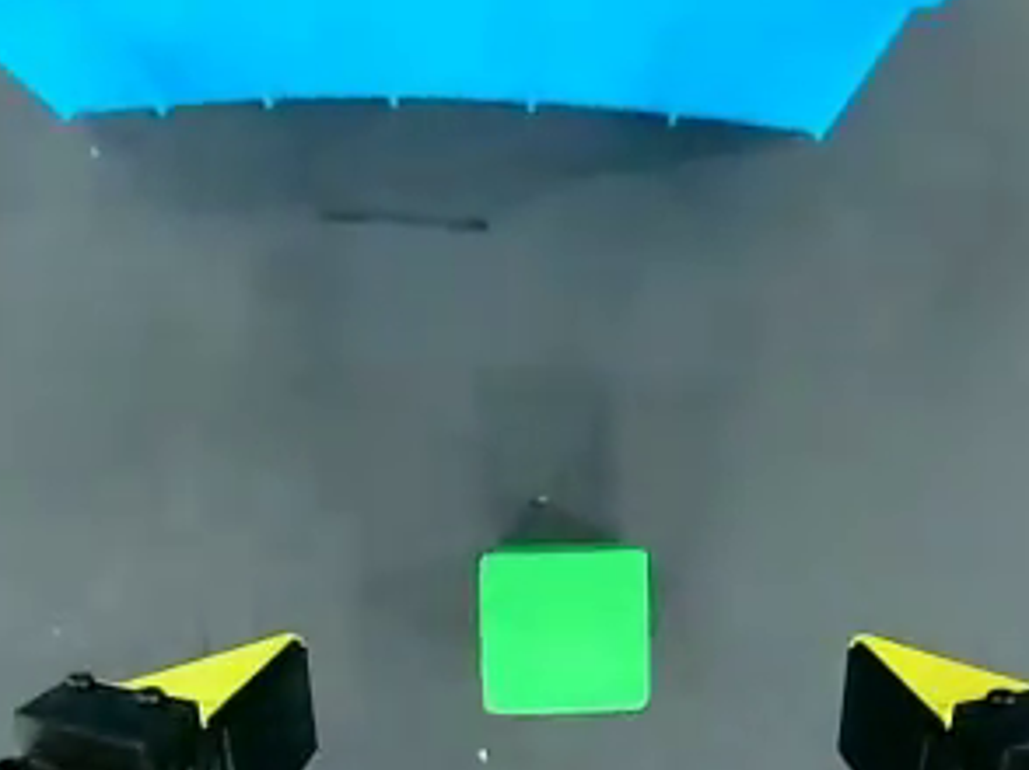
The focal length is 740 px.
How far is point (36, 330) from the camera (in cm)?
15.0
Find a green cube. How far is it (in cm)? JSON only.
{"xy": [561, 607], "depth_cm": 12.1}
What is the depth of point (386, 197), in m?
0.161
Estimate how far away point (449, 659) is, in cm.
14.5
